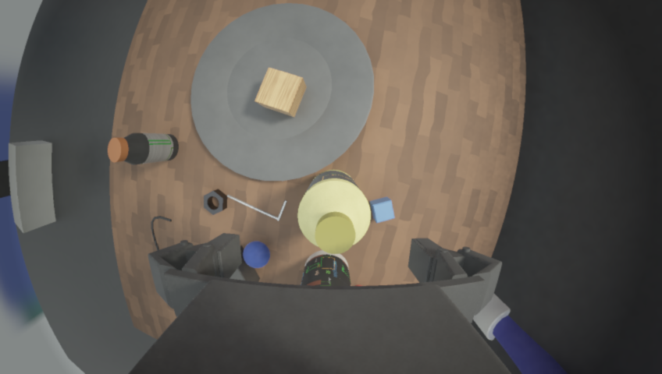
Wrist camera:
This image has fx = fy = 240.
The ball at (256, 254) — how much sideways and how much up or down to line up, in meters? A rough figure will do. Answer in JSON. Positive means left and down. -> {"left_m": 0.10, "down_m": 0.07}
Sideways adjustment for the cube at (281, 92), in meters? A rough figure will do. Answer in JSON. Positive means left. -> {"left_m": 0.05}
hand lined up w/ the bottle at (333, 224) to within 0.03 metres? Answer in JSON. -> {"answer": true}
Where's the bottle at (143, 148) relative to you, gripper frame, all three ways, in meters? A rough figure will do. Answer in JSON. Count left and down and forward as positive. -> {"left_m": 0.23, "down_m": -0.08, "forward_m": 0.11}
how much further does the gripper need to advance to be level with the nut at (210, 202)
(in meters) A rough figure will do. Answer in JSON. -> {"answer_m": 0.19}
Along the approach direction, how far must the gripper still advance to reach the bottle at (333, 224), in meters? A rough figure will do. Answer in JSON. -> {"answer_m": 0.03}
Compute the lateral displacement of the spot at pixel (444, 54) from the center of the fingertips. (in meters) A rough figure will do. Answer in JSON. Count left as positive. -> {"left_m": -0.18}
